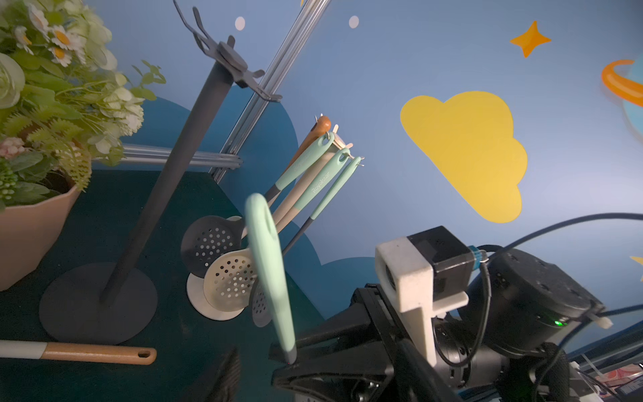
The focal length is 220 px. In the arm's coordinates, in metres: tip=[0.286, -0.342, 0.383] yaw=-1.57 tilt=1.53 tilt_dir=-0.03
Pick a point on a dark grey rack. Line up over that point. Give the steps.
Dark grey rack: at (228, 60)
Spot straight below the gripper: below the picture
Gap right in the picture ~ -0.121 m
Gap up in the picture ~ 0.154 m
Picture right, in the arm's axes = (cos(yaw), sin(yaw)) = (cos(-1.57), sin(-1.57)) = (0.001, -1.000)
Picture up, in the arm's axes = (-sin(yaw), cos(yaw)) = (1.000, 0.001)
Move = gap right * picture right + gap up * picture up = -0.121 * (0.001, -1.000) + 0.154 * (1.000, 0.001) = (0.154, 0.121) m
Target = tip + move = (0.286, -0.342) + (0.154, 0.121) = (0.440, -0.221) m
Length of the move = sqrt(0.154**2 + 0.121**2) = 0.196 m
Already lined up (within 0.02 m)? 0.196 >= 0.02, so no
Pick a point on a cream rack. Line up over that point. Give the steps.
Cream rack: at (335, 142)
Spot straight below the gripper: below the picture
Gap right in the picture ~ 0.004 m
Gap up in the picture ~ 0.262 m
Picture right, in the arm's axes = (cos(yaw), sin(yaw)) = (cos(-1.57), sin(-1.57)) = (0.001, -1.000)
Picture up, in the arm's axes = (-sin(yaw), cos(yaw)) = (1.000, 0.001)
Move = gap right * picture right + gap up * picture up = 0.004 * (0.001, -1.000) + 0.262 * (1.000, 0.001) = (0.262, -0.004) m
Target = tip + move = (0.286, -0.342) + (0.262, -0.004) = (0.548, -0.346) m
Length of the move = sqrt(0.262**2 + (-0.004)**2) = 0.262 m
Already lined up (within 0.02 m)? 0.262 >= 0.02, so no
